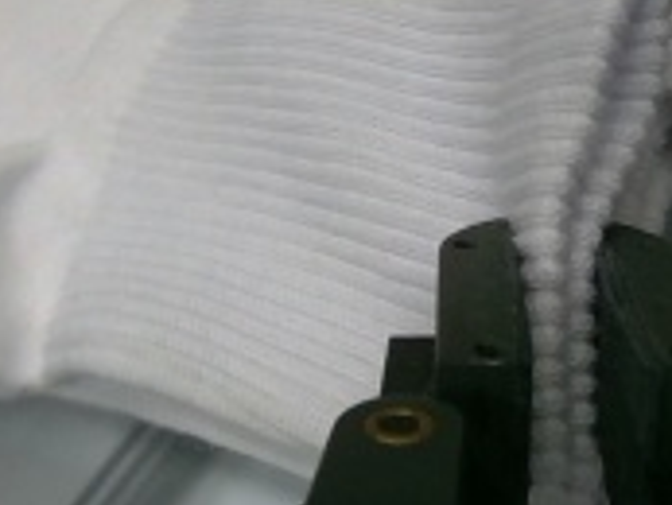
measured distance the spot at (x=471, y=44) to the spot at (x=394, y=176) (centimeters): 2.3
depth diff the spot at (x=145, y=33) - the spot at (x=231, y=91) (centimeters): 2.5
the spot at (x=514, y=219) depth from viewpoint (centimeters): 9.9
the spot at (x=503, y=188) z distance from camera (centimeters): 10.3
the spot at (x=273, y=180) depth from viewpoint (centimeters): 13.0
